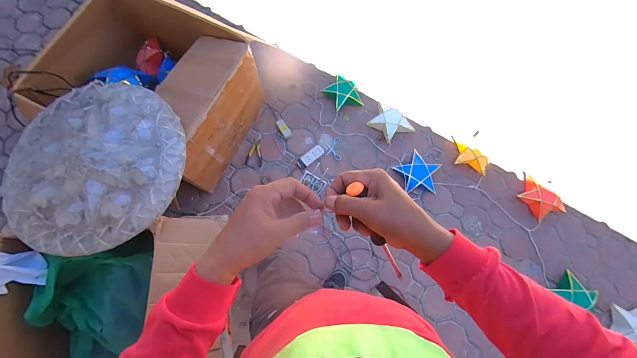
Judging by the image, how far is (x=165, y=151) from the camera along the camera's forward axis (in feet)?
3.183

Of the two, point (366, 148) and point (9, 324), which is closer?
point (9, 324)

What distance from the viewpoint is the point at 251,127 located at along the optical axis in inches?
62.88

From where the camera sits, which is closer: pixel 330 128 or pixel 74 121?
pixel 74 121

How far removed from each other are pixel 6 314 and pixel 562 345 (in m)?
1.447

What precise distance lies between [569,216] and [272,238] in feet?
6.296

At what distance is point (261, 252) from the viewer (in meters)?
0.289

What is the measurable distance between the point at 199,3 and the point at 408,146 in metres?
1.680

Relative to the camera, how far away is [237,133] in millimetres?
1417

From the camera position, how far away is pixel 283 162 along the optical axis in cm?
153.3

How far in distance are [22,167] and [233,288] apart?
3.967 feet

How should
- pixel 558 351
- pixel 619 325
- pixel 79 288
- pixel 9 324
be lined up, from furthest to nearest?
pixel 619 325
pixel 79 288
pixel 9 324
pixel 558 351

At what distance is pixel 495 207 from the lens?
1.507 metres

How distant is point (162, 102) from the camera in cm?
104.4

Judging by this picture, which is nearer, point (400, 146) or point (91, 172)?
point (91, 172)

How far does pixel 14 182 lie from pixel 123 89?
1.656 ft

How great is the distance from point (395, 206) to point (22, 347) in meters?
1.370

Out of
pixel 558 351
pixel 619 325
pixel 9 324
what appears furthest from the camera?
pixel 619 325

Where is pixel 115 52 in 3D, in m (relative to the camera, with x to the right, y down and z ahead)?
(-1.046, -0.653, 1.409)

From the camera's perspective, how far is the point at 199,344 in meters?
0.288

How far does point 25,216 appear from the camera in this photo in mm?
952

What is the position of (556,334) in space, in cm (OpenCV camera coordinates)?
(22.8, 14.9, 26.3)

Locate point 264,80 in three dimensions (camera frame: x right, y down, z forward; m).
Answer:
(-0.326, -0.593, 1.642)
